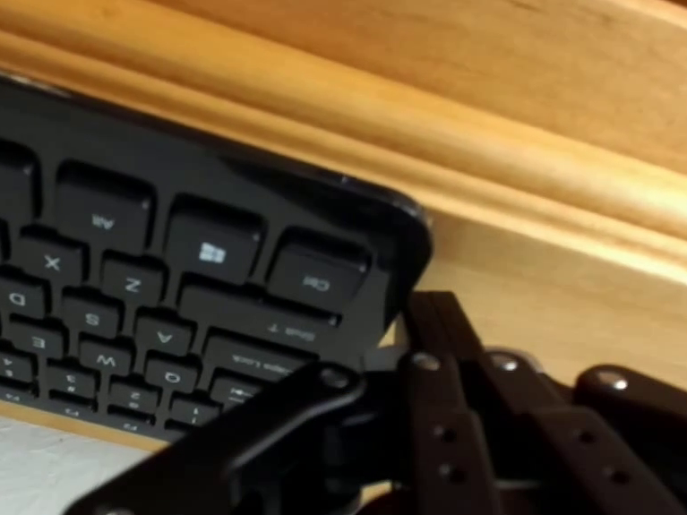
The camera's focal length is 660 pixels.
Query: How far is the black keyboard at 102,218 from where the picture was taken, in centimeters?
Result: 14.7
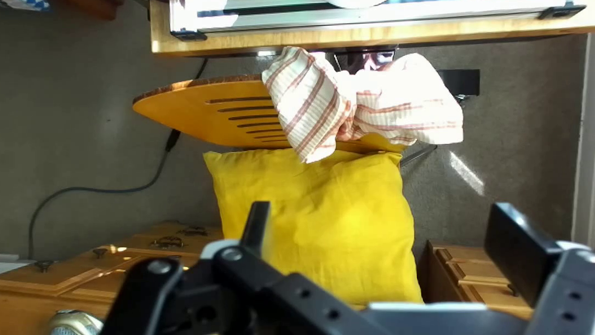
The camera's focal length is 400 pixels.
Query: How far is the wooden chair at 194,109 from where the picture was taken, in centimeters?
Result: 57.7
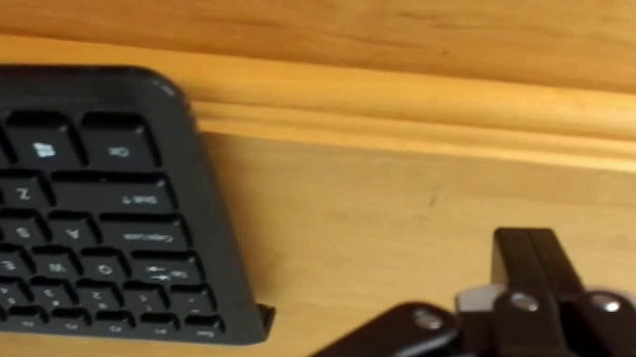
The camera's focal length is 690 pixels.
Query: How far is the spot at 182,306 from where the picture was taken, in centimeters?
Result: 27.4
